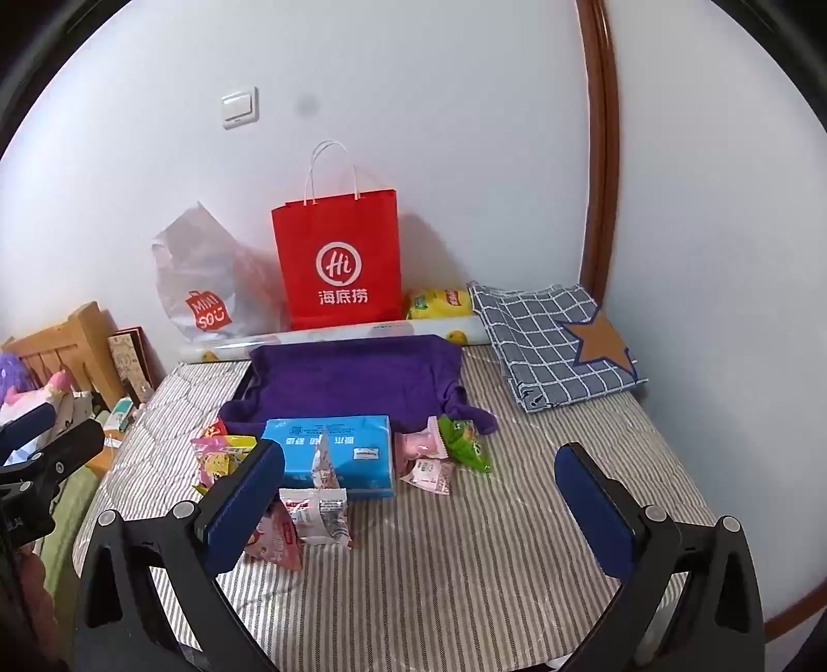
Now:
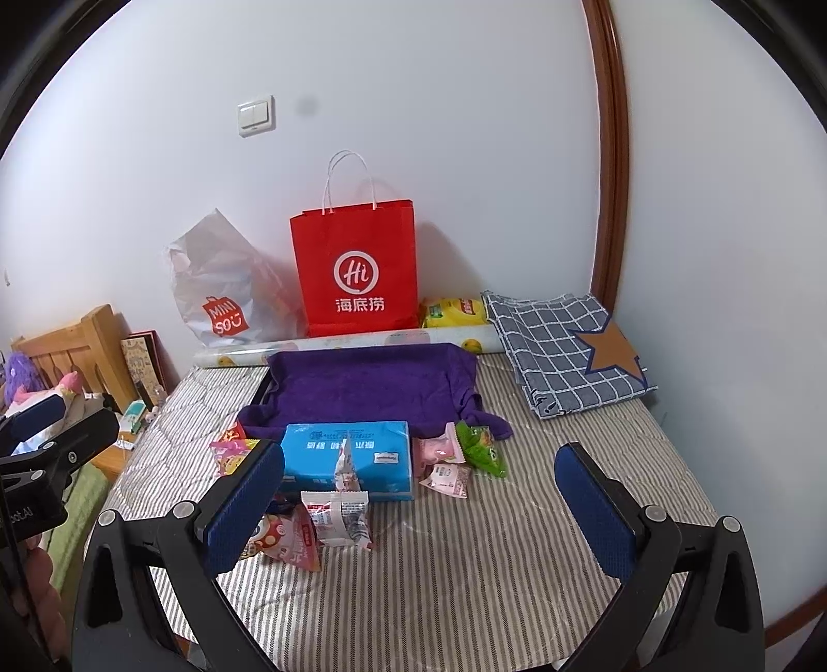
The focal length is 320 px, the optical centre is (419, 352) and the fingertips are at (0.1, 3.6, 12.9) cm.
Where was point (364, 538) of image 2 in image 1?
[344, 536]
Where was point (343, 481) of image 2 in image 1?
[321, 478]
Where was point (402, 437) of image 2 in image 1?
[383, 432]
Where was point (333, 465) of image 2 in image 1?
[311, 461]
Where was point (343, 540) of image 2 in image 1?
[324, 539]
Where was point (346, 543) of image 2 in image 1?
[327, 541]
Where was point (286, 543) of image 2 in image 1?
[266, 541]
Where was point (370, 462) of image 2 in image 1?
[350, 458]
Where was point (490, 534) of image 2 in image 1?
[474, 532]
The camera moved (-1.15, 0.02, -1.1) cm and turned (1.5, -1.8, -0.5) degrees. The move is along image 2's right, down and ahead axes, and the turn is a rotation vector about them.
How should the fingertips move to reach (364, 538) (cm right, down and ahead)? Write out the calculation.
Same point in image 1: (344, 536)
Lens distortion: too large to triangulate
Depth by eye: about 28.6 cm
Right of the camera: about -5.7 cm
Down from the camera: about 19.3 cm
Offset = (right, down, depth) - fingertips = (-5.7, 19.3, 28.6) - (0.1, 3.6, 12.9) = (-5.8, 15.7, 15.7) cm
Would closing now pinch that exact spot? no
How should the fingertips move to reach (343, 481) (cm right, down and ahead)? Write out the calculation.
Same point in image 1: (321, 478)
Lens distortion: too large to triangulate
Depth by eye: about 27.8 cm
Right of the camera: about -7.2 cm
Down from the camera: about 12.2 cm
Offset = (right, down, depth) - fingertips = (-7.2, 12.2, 27.8) - (0.1, 3.6, 12.9) = (-7.3, 8.6, 14.9) cm
Would closing now pinch that exact spot? no
